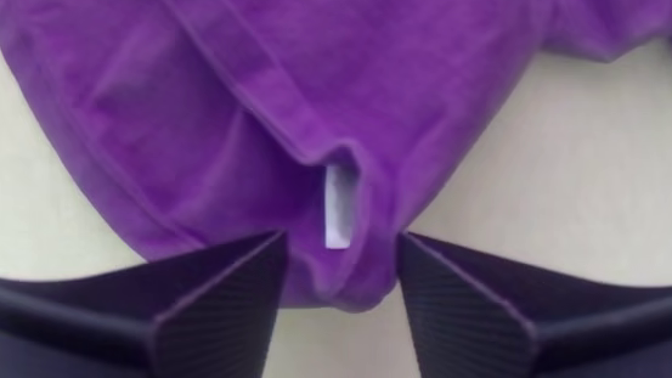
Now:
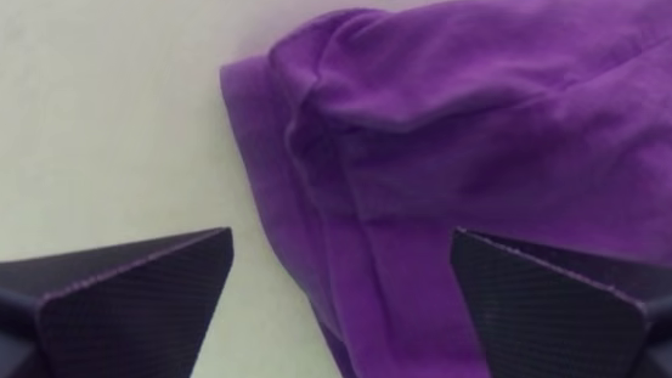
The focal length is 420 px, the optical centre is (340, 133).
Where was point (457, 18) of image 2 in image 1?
out of view
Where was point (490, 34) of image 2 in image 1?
out of view
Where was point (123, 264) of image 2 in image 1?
on the gripper
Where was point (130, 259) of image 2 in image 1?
on the gripper
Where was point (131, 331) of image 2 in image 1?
on the gripper
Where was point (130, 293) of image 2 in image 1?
on the gripper
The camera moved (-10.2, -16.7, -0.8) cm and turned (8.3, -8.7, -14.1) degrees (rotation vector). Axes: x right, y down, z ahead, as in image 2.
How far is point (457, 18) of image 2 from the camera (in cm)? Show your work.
Same point in image 1: out of view, so can't triangulate
Depth: about 11.6 cm
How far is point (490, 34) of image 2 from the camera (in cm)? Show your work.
Same point in image 1: out of view, so can't triangulate
Depth: about 11.7 cm
